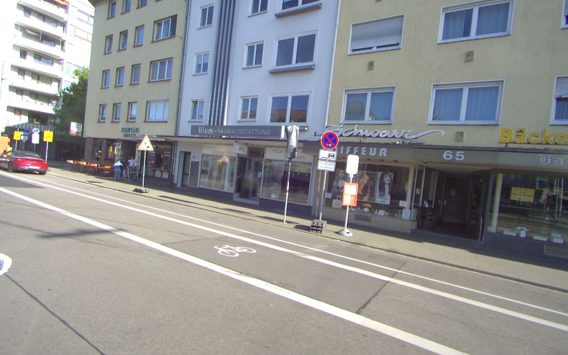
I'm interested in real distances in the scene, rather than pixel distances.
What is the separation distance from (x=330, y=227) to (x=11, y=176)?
17.5 meters

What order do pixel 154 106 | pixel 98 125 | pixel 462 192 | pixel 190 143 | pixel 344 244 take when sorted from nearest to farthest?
pixel 344 244
pixel 462 192
pixel 190 143
pixel 154 106
pixel 98 125

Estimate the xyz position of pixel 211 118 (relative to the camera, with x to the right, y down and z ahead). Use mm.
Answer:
(-4253, -3707, 16824)

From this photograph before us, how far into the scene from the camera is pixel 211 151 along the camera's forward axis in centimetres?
1698

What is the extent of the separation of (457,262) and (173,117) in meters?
17.5

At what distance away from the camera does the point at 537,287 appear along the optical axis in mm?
6370

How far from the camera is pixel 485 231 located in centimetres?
996

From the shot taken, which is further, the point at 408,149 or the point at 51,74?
the point at 51,74

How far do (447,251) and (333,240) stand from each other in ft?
11.2

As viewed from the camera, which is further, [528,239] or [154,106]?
[154,106]

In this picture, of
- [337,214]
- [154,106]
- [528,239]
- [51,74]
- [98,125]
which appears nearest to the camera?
[528,239]

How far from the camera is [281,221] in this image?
11287mm

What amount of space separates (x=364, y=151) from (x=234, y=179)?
768 cm

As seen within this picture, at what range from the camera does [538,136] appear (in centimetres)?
823

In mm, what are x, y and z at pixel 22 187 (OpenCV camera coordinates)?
(-10907, 84, 12105)

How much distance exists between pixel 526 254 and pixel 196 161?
1592 cm

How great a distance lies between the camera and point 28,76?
4202cm

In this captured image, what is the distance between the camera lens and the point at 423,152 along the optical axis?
383 inches

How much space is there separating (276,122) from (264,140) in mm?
1932

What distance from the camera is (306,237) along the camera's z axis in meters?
8.86

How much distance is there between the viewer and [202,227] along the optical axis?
8351 millimetres

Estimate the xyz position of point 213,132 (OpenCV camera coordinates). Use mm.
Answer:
(-3714, -2610, 15073)

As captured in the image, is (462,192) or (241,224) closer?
(241,224)
